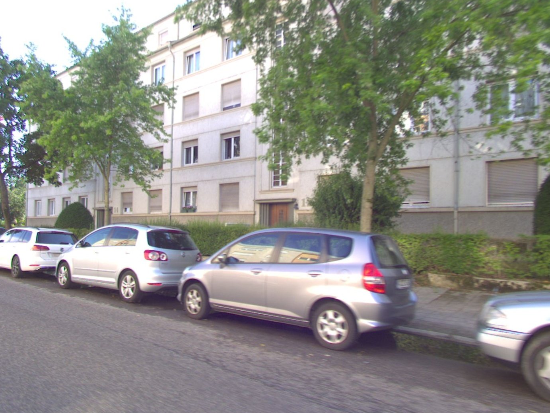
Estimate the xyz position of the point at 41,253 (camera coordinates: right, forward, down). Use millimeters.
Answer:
(-6390, 10203, 1247)

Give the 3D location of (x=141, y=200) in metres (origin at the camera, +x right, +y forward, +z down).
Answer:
(-9.96, 28.59, -0.45)

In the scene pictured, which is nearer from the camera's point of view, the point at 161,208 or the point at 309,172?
the point at 309,172

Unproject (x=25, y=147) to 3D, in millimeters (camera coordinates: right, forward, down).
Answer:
(-15415, 23071, -3598)

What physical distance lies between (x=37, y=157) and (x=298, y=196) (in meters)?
20.4

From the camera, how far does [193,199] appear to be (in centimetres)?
2619

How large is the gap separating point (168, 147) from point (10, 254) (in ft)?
56.5

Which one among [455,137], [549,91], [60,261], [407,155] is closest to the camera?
[549,91]

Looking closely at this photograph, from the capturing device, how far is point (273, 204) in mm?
22366

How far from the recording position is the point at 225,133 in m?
24.3

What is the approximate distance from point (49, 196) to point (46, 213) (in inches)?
68.4

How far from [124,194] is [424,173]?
22054 mm

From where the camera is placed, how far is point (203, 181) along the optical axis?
981 inches

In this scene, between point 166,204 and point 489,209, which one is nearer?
point 489,209

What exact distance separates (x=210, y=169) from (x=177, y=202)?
3.64 m

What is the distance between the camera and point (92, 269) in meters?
8.17

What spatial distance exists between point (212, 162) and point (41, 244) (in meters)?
14.9

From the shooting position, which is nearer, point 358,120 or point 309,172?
point 358,120

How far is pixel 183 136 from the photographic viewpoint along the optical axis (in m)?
26.2

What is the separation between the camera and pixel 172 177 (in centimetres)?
2662

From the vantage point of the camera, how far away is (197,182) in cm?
2525

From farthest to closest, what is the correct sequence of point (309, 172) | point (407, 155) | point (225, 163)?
point (225, 163) → point (309, 172) → point (407, 155)

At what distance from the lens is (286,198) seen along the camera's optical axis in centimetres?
2094
